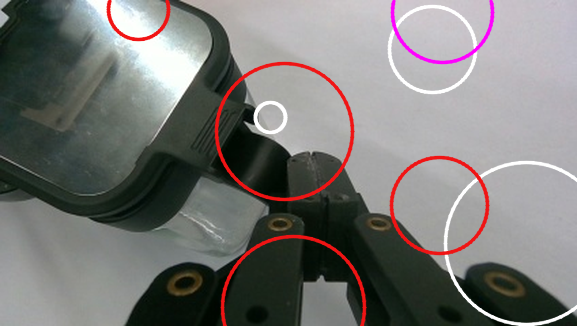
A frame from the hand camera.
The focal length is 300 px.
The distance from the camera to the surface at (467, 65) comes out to 17.4 centimetres.
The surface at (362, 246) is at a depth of 6.6 centimetres.
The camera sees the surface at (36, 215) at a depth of 20.7 centimetres.
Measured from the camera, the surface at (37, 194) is 10.0 centimetres away.
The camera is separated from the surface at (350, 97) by 18.5 centimetres.
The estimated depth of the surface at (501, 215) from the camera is 13.6 centimetres.
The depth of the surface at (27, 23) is 11.4 centimetres.
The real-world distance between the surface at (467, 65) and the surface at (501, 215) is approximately 9.1 centimetres.
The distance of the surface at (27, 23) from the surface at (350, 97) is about 15.7 centimetres.
